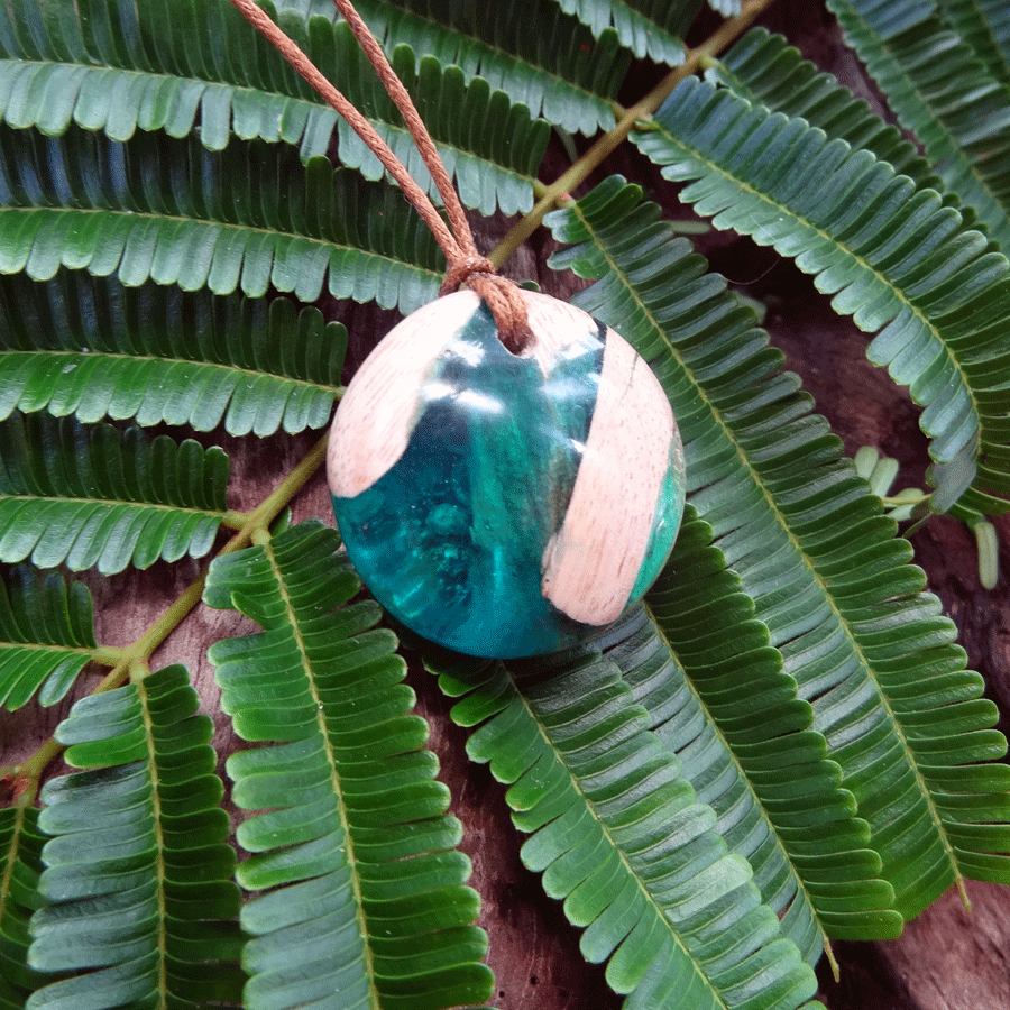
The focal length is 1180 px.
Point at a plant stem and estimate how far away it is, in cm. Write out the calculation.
Position in the image: (174, 614)
Edges: (19, 799), (326, 435)
Apparent span = √((326 − 19)² + (799 − 435)²) = 476 px
Physical span ≈ 5.6 cm
Distance = focal length × physical span / apparent span = 1180 × 5.6 / 476 = 13.9 cm
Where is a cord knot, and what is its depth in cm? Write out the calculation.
Position in the image: (494, 299)
Edges: (458, 259), (530, 339)
Apparent span = √((530 − 458)² + (339 − 259)²) = 108 px
Physical span ≈ 1.1 cm
Distance = focal length × physical span / apparent span = 1180 × 1.1 / 108 = 12.0 cm
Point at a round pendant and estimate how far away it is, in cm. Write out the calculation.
Position in the image: (505, 477)
Edges: (384, 339), (623, 608)
Apparent span = √((623 − 384)² + (608 − 339)²) = 360 px
Physical span ≈ 3.7 cm
Distance = focal length × physical span / apparent span = 1180 × 3.7 / 360 = 12.1 cm
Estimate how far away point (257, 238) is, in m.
0.139
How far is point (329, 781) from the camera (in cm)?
11.8
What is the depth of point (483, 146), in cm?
15.0
